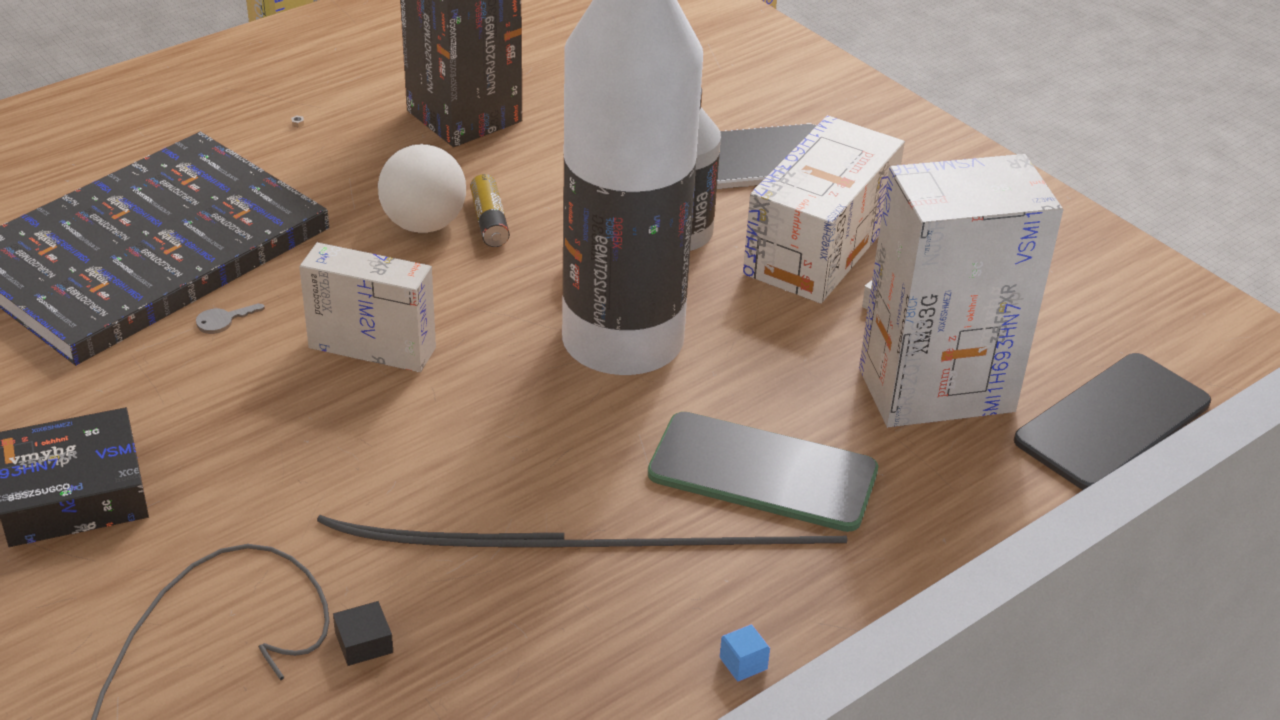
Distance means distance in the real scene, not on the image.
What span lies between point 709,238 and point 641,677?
0.436m

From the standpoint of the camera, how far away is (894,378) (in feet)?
3.768

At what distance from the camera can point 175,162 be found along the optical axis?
53.51 inches

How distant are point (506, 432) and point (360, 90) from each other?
457 mm

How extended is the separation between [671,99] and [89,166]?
0.555m

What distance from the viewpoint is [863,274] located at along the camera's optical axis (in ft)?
4.292

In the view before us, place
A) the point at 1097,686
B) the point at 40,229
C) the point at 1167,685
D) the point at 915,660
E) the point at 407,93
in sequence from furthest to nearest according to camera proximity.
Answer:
the point at 407,93 > the point at 40,229 > the point at 1167,685 > the point at 1097,686 > the point at 915,660

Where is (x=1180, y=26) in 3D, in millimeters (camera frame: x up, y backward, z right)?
(676, -3494, 1095)

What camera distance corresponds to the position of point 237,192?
1.331m

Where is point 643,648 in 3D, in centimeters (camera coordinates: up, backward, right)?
(-17.0, -101.8, 0.2)

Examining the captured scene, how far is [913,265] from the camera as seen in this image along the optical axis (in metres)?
1.089

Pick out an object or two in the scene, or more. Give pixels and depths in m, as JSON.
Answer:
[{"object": "key", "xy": [223, 318], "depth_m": 1.235}]

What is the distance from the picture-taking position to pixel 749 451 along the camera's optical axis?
3.741 feet

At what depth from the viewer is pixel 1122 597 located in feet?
2.111

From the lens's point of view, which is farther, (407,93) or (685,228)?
(407,93)

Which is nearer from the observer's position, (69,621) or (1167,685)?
(1167,685)

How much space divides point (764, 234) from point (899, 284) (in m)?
0.174

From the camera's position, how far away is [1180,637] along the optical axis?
0.712m
